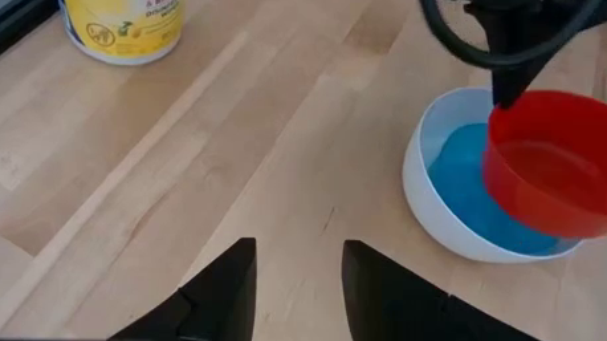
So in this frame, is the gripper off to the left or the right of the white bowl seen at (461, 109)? left
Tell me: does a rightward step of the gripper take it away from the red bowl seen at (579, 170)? no
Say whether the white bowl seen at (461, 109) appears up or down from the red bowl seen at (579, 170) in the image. up
